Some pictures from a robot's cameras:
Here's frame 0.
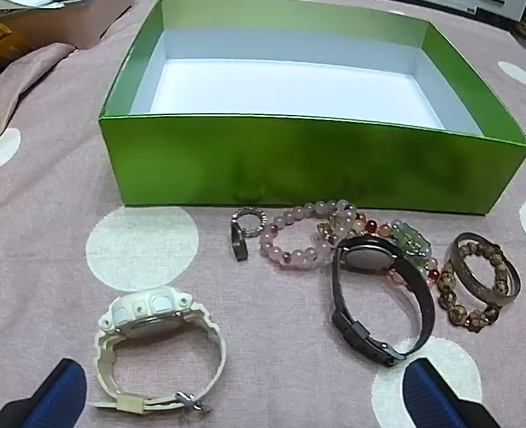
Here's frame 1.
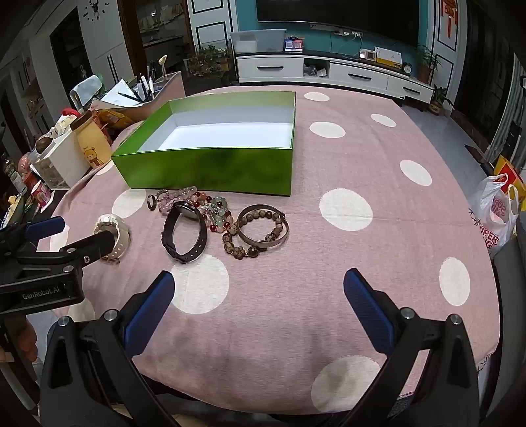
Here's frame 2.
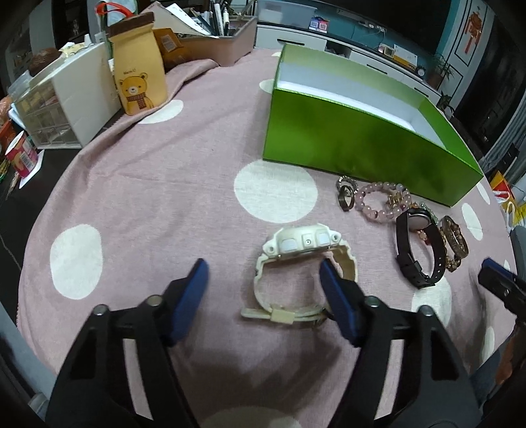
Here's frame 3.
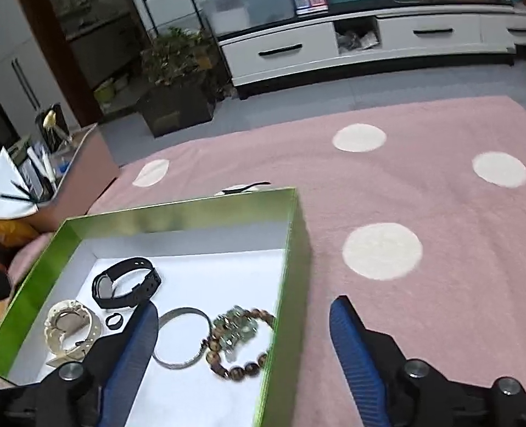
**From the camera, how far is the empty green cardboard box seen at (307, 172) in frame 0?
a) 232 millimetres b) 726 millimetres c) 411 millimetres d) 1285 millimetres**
a

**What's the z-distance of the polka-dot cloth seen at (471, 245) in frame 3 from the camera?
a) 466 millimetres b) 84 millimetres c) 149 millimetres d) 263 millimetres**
d

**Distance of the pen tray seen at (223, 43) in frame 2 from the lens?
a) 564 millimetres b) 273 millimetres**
b

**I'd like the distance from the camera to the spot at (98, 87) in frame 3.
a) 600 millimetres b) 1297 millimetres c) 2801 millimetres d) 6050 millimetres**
c

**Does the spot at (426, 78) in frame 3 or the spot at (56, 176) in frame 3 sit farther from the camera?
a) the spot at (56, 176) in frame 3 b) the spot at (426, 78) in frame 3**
b

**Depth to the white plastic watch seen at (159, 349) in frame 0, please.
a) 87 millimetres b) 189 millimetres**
b

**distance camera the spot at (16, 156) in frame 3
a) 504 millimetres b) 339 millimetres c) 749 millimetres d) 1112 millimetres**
a

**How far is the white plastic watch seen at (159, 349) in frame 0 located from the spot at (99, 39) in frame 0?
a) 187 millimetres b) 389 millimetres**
b

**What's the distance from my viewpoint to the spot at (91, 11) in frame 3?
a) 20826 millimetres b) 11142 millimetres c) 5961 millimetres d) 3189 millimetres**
d

